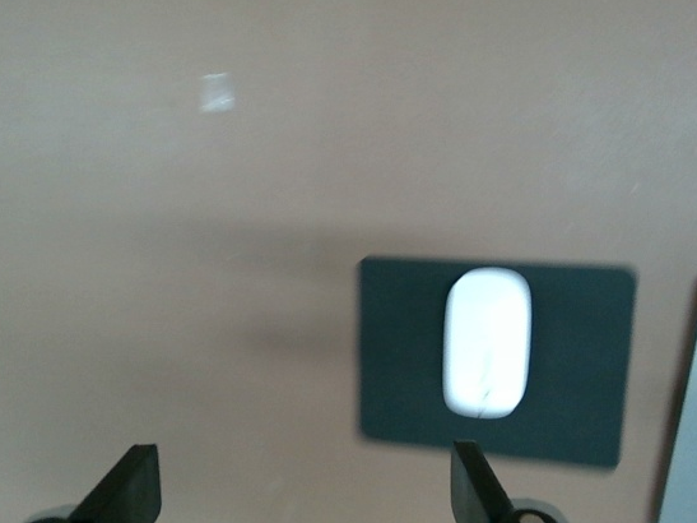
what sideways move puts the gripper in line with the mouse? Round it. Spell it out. right: twelve centimetres
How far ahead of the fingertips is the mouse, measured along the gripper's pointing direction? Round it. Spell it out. twenty-two centimetres
